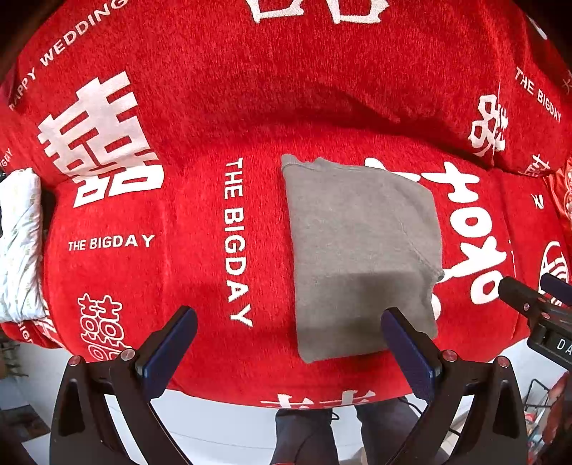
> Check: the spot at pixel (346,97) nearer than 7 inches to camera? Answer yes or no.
No
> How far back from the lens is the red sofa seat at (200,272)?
Somewhere near 12.8 inches.
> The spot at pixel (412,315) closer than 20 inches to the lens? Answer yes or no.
Yes
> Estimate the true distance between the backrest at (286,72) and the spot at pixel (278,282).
My estimate is 12.0 inches.
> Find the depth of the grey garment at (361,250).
It's about 10.5 inches away.
